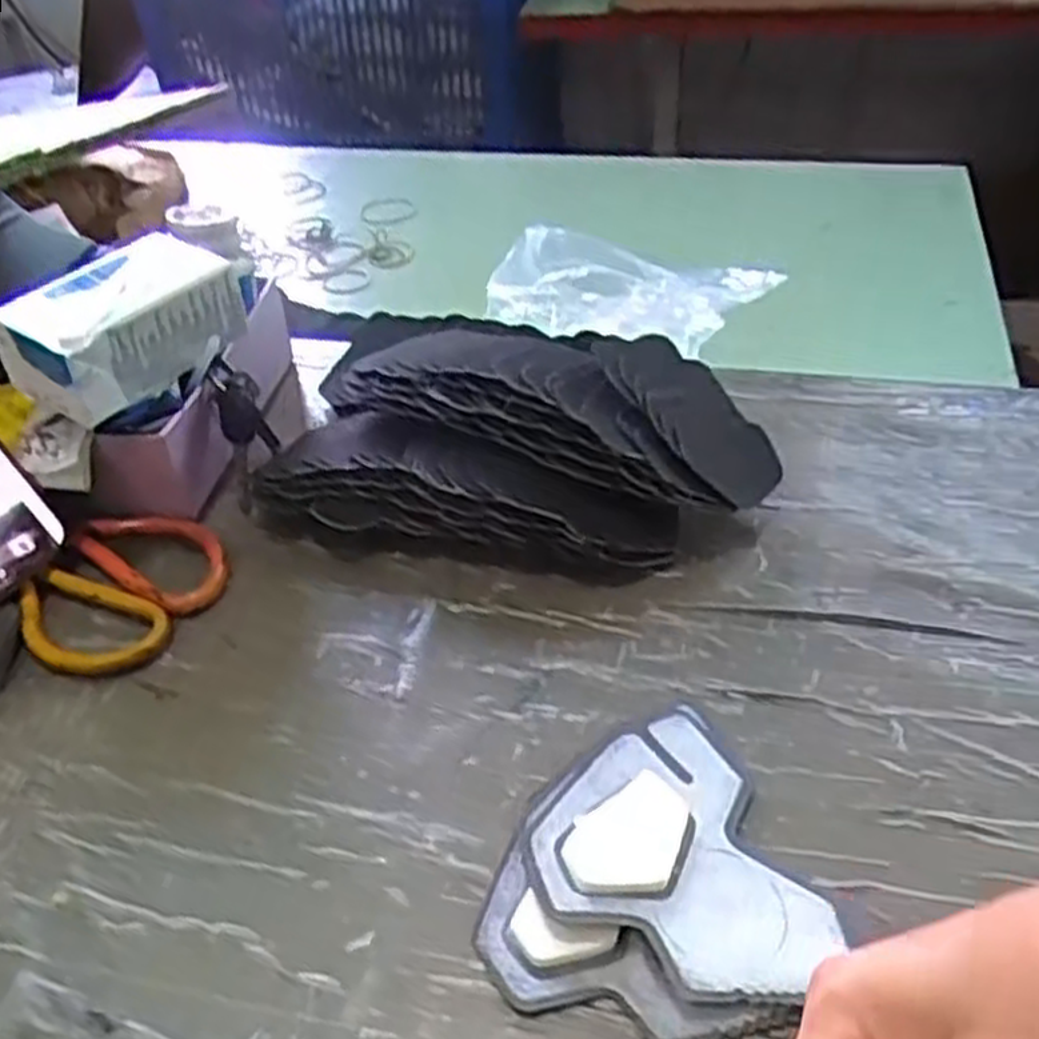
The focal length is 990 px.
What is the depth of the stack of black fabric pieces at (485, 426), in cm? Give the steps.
Endpoints: (304, 432), (782, 478)
True size ≈ 25.8 cm
Size in the image = √((782 − 304)² + (478 − 432)²) = 480 px
Distance from the camera = focal length × true size / size in the image = 990 × 25.8 / 480 = 53.2 cm
